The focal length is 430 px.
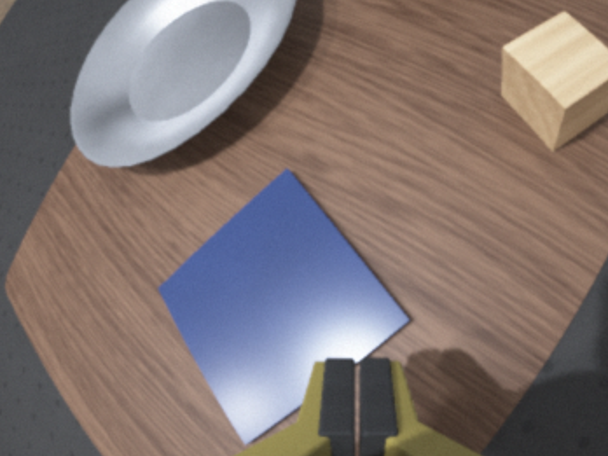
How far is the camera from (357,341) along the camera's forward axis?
0.462 feet

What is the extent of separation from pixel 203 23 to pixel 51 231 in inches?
6.01

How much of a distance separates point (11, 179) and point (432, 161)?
305 millimetres

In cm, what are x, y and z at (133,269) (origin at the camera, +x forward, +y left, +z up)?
(19.5, 8.2, -1.9)

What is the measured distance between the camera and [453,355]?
5.15 inches

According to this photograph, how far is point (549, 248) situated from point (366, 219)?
6.7 centimetres

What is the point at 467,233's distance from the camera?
14.1 centimetres

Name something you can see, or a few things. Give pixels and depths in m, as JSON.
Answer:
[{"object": "tile", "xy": [276, 304], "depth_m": 0.156}, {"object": "cube", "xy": [559, 79], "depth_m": 0.112}, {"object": "plate", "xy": [180, 53], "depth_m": 0.224}]

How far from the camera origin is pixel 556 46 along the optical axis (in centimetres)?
11.5

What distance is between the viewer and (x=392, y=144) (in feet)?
0.529

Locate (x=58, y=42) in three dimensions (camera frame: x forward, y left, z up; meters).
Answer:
(0.317, 0.222, 0.166)

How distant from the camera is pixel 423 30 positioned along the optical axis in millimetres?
172

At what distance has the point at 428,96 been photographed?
16.1 centimetres

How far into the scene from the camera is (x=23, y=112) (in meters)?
0.304

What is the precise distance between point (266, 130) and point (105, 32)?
150 millimetres
